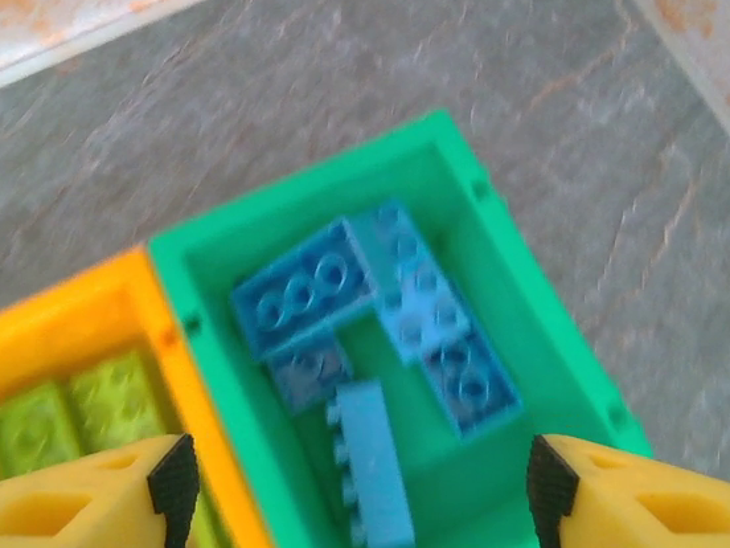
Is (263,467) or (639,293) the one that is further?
(639,293)

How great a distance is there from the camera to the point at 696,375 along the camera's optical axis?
252mm

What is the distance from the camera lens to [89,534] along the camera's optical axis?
60 millimetres

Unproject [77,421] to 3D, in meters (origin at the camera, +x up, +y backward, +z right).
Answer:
(-0.063, -0.221, -0.124)

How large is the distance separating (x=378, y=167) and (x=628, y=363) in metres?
0.16

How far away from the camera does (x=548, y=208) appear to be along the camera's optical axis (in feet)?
0.88

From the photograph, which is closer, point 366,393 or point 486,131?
point 366,393

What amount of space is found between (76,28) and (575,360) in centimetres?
31.8

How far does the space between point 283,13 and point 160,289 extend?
0.19m

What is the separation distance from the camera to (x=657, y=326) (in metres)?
0.26

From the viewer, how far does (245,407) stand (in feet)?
0.56

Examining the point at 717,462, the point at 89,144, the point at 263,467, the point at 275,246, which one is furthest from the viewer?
the point at 89,144

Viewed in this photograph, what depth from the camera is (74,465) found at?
0.253 ft

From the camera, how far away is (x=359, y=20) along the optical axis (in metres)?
0.29

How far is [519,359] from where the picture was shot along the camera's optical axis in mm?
213

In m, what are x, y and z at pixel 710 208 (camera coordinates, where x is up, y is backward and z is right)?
(0.034, -0.269, 0.181)

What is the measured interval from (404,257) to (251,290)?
64mm

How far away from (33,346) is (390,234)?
0.461ft

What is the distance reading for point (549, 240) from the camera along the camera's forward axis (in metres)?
0.26

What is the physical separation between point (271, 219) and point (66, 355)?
0.345 feet

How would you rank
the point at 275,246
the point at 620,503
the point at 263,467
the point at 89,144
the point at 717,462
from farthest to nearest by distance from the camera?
the point at 89,144 → the point at 717,462 → the point at 275,246 → the point at 263,467 → the point at 620,503

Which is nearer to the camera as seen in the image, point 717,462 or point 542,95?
point 717,462

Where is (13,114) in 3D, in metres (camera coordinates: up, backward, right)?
(0.087, -0.276, -0.192)
